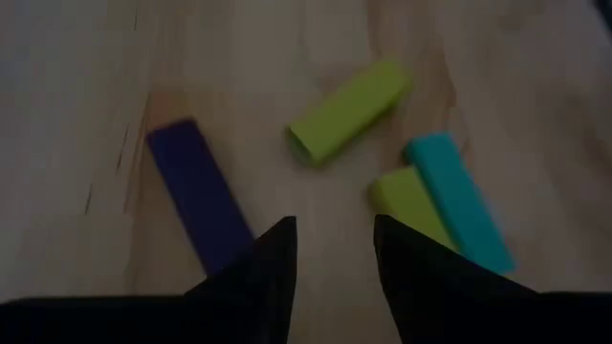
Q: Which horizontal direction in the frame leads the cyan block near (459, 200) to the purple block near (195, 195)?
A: left
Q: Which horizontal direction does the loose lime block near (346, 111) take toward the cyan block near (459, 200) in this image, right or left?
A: right
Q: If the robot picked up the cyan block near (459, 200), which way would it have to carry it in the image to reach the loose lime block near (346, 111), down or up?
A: up
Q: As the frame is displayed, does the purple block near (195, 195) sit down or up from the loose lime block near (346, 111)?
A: down
